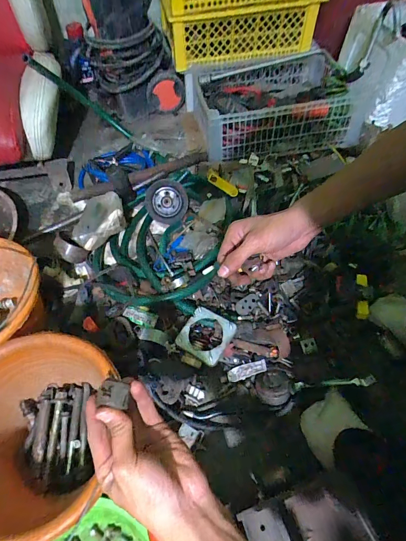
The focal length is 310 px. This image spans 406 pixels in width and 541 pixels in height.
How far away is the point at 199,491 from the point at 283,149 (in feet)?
2.640

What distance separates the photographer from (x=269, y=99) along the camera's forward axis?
2.738ft

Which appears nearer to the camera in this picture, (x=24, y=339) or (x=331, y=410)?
(x=24, y=339)

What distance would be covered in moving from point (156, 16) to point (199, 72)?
0.887ft

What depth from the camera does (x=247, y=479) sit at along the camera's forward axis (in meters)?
0.513

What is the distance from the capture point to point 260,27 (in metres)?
0.854

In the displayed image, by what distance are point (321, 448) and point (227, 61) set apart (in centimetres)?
97.7

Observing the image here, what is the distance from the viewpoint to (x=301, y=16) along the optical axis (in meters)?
0.847

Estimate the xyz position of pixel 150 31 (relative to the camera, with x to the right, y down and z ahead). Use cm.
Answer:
(-14.2, -64.4, 84.5)

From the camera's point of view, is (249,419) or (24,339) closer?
(24,339)

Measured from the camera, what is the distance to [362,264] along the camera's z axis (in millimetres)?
685

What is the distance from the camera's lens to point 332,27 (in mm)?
879

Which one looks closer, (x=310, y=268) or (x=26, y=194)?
(x=310, y=268)

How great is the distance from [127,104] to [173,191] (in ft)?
1.359

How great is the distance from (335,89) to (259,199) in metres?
0.343

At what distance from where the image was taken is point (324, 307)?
0.639m

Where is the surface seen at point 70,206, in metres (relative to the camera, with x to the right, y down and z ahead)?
(-0.352, -0.170, 0.836)

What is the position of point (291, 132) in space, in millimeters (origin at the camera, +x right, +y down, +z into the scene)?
(229, -359, 813)

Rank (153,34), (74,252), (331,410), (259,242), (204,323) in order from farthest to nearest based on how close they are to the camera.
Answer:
1. (153,34)
2. (74,252)
3. (204,323)
4. (331,410)
5. (259,242)

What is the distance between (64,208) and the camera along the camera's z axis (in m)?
0.833

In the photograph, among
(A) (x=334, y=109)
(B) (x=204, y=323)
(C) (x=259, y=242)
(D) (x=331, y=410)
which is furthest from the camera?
(A) (x=334, y=109)

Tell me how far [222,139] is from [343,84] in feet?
1.085

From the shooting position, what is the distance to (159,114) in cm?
102.2
